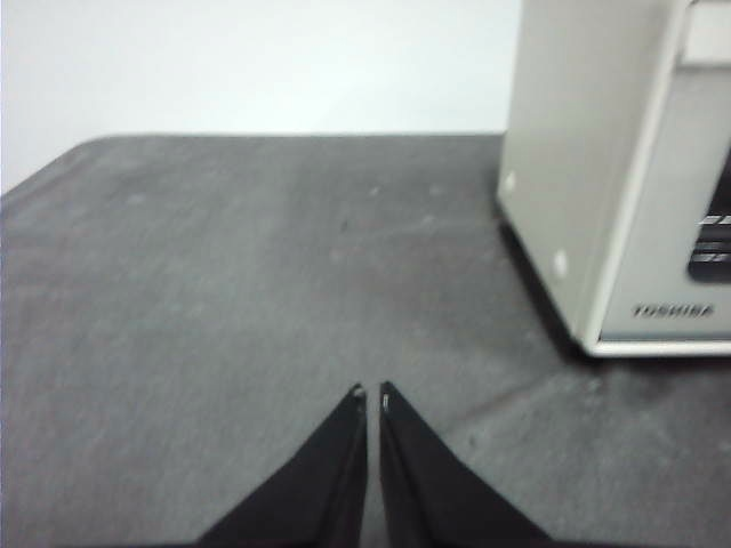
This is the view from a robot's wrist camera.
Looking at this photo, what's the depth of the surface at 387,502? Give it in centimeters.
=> ~10.5 cm.
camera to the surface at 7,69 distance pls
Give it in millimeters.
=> ~653 mm.
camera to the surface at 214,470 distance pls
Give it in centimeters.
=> ~24.8 cm.
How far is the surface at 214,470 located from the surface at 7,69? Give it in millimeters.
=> ~662 mm.
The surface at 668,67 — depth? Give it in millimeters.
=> ~198 mm.
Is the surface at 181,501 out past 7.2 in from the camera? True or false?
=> True.
